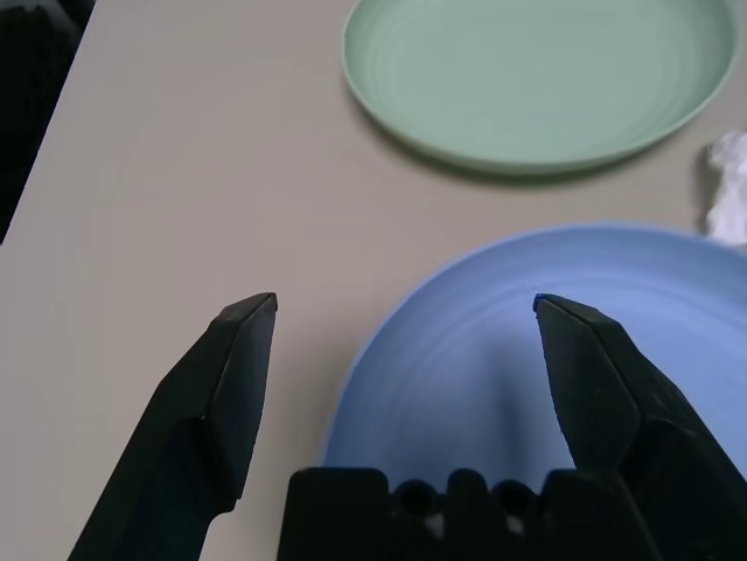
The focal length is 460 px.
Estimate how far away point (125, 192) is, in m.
0.26
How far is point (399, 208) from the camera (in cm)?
22.6
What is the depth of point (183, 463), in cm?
7.7
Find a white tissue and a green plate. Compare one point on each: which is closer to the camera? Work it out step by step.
White tissue: pixel (727, 154), depth ~ 19.9 cm
Green plate: pixel (507, 87), depth ~ 24.4 cm
Comparison: 19.9 < 24.4
Answer: white tissue
